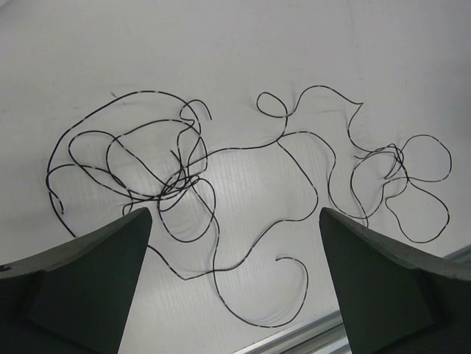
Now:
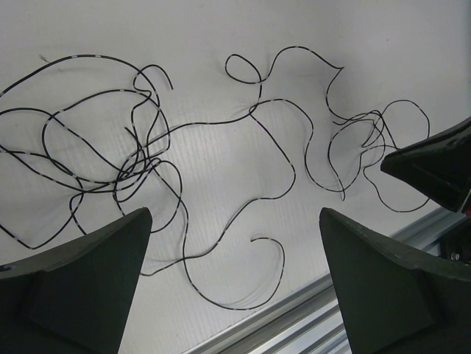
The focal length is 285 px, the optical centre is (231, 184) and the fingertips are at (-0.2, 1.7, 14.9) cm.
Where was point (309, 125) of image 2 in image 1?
[331, 155]
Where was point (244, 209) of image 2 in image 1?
[270, 229]
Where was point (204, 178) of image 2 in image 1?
[235, 197]
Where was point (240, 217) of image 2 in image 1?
[266, 236]
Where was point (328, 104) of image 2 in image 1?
[350, 136]
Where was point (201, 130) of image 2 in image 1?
[234, 155]
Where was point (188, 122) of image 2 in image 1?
[223, 147]
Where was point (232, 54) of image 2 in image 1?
[263, 92]
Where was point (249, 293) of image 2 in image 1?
[273, 312]
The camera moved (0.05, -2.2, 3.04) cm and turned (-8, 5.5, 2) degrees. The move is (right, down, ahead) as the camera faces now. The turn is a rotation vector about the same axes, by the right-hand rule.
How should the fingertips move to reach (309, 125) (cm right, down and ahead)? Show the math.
Match in image 1: (331, 155)
Lens distortion: small
Corrected for the turn = (331, 155) rotated by (8, -5.5, -2) degrees = (301, 112)
Shift in y = 112 - 125 = -13 px
Pixels from centre = 112 - 184 = -72 px
Depth = (focal length × move down - pixels from centre × move ahead) / shift = (285 × (-2.2) - (-72) × 3.04) / (-13) = (-627 - (-218.88)) / (-13) = -408.12 / (-13) = 31.4 cm
Right of the camera = (x - centre x) × depth / focal length = (309 - 231) × 31.4 / 285 = 8.6 cm
Down from the camera = (y - centre y) × depth / focal length = (125 - 184) × 31.4 / 285 = -6.5 cm
From the fingertips = (right, down, depth) - fingertips = (8.6, -6.5, 31.4) - (-0.2, 1.7, 14.9) = (8.8, -8.2, 16.5) cm
Is that point where the fingertips would close? no
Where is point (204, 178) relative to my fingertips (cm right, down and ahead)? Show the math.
Match in image 1: (235, 197)
Lens distortion: small
Corrected for the turn = (235, 197) rotated by (8, -5.5, -2) degrees = (207, 157)
Shift in y = 157 - 178 = -21 px
Pixels from centre = 157 - 184 = -27 px
Depth = (focal length × move down - pixels from centre × move ahead) / shift = (285 × (-2.2) - (-27) × 3.04) / (-21) = (-627 - (-82.08)) / (-21) = -544.92 / (-21) = 25.9 cm
Right of the camera = (x - centre x) × depth / focal length = (204 - 231) × 25.9 / 285 = -2.5 cm
Down from the camera = (y - centre y) × depth / focal length = (178 - 184) × 25.9 / 285 = -0.5 cm
From the fingertips = (right, down, depth) - fingertips = (-2.5, -0.5, 25.9) - (-0.2, 1.7, 14.9) = (-2.3, -2.2, 11.0) cm
Is that point where the fingertips would close? no
